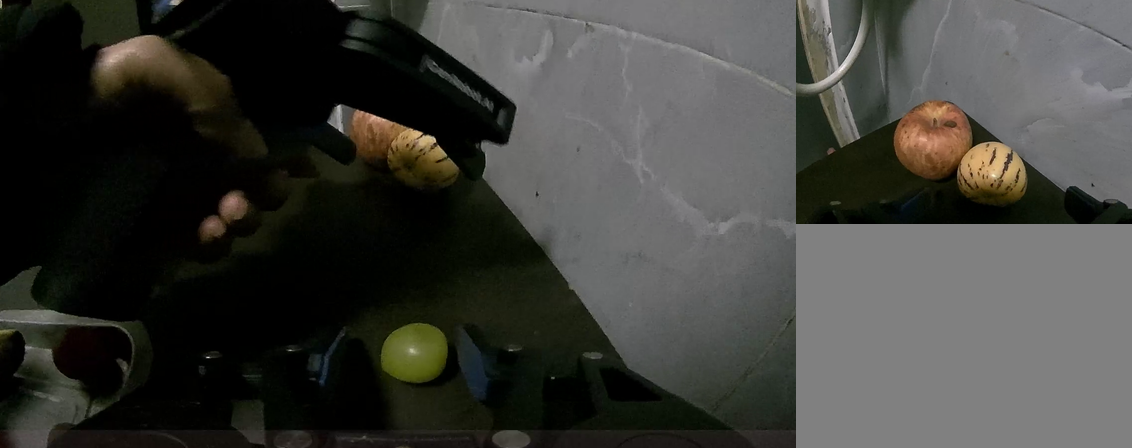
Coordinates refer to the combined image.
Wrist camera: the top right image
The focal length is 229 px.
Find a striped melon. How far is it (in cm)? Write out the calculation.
Position in the image: (992, 173)
Edges: (957, 167), (1027, 179)
Size in the image = √((1027 − 957)² + (179 − 167)²) = 71 px
Real size ≈ 5.2 cm
Distance from the camera = focal length × real size / size in the image = 229 × 5.2 / 71 = 16.8 cm
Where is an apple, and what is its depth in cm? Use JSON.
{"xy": [933, 140], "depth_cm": 16.2}
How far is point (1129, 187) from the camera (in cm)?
15.7
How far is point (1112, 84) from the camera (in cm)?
13.5
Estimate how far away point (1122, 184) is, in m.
0.16
